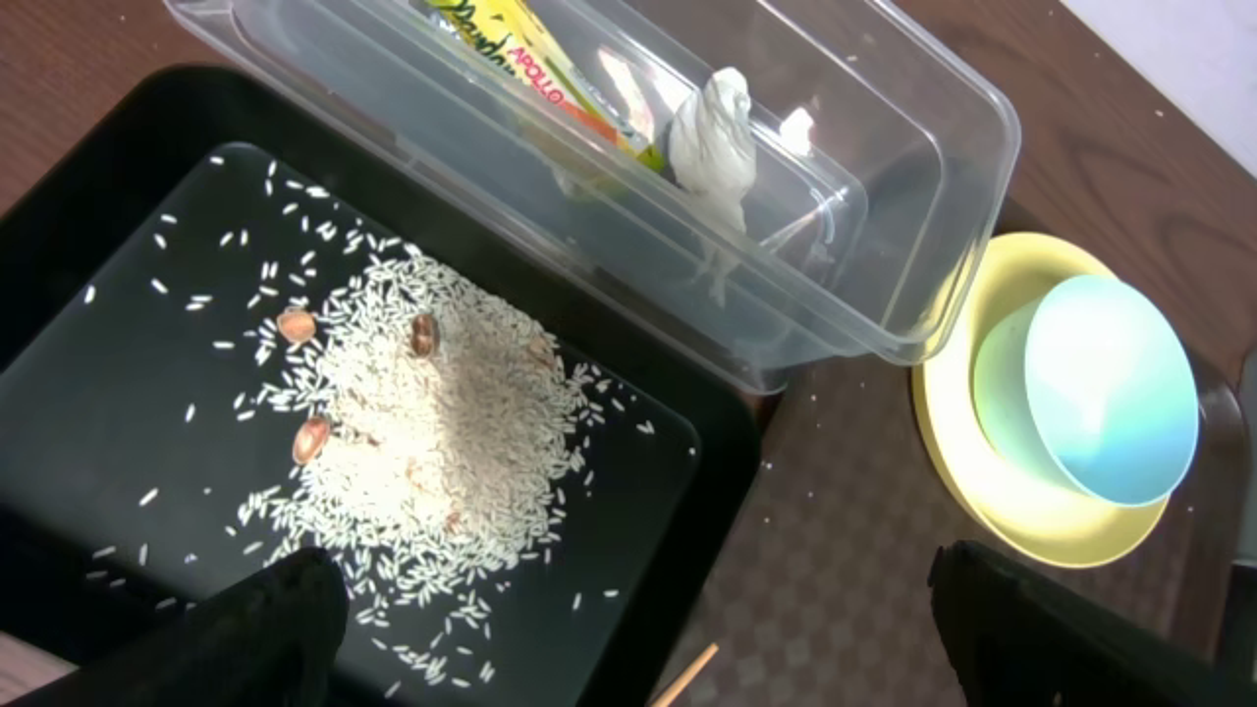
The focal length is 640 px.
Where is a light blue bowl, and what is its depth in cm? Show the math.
Location: (1085, 385)
Edge pixels: (981, 349), (1197, 417)
Size in the image = sqrt((1197 - 981)**2 + (417 - 349)**2) = 226 px
Physical size ~ 12.2 cm
Distance from the camera = focal length * physical size / size in the image = 640 * 12.2 / 226 = 34.5 cm
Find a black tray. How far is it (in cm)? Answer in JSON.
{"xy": [199, 108], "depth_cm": 25.3}
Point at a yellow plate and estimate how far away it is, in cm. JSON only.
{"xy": [1057, 523], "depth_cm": 35.7}
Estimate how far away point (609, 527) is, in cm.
28.7
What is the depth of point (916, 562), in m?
0.33
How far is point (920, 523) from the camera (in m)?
0.34
